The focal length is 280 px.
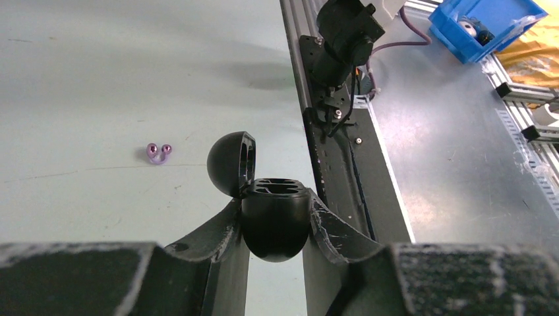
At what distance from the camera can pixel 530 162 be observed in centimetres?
56.9

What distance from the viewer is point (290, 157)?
41.1 centimetres

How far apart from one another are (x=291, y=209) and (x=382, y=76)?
53.6 centimetres

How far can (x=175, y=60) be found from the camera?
0.43 meters

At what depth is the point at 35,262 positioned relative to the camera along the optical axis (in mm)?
34

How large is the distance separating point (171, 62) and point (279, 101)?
6.91 inches

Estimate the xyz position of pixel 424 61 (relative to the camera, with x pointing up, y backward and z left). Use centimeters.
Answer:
(21.7, -62.9, -31.9)

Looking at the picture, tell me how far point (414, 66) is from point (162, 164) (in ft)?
1.79

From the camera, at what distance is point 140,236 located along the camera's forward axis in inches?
12.07

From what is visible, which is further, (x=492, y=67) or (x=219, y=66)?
(x=492, y=67)

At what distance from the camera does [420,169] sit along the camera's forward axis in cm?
46.9

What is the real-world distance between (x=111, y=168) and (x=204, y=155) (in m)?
0.11

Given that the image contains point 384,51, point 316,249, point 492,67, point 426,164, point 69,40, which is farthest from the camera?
point 492,67

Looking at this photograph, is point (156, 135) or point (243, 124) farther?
point (243, 124)

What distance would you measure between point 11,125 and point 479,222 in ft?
2.15

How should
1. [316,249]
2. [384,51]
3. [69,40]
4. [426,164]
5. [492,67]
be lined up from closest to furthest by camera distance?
[316,249], [69,40], [426,164], [384,51], [492,67]

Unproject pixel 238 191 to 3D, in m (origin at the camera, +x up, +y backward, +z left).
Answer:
(-0.011, -0.099, 0.015)

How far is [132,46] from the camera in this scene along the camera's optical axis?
16.63 inches

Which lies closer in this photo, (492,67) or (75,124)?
(75,124)

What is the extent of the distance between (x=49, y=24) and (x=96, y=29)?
57mm

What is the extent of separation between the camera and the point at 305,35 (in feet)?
1.76

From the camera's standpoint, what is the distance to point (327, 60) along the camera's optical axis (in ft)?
1.46

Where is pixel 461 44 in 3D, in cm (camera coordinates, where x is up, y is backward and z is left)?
(26.4, -65.0, -41.6)
